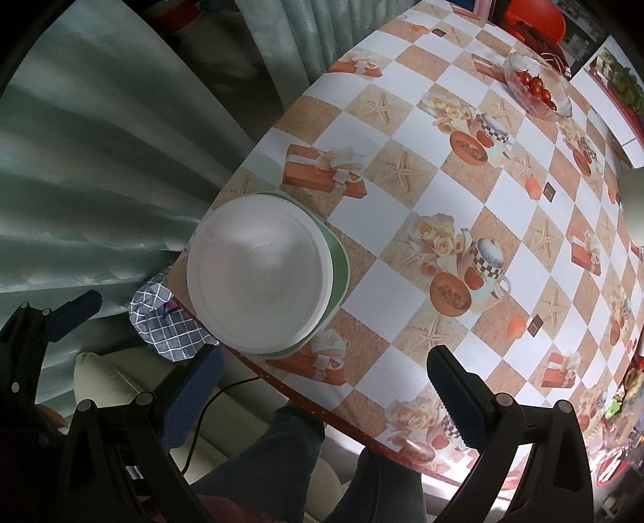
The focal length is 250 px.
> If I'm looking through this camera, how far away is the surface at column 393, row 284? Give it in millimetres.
253
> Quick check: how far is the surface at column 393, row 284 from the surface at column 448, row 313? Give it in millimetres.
70
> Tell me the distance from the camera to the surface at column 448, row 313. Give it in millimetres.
244
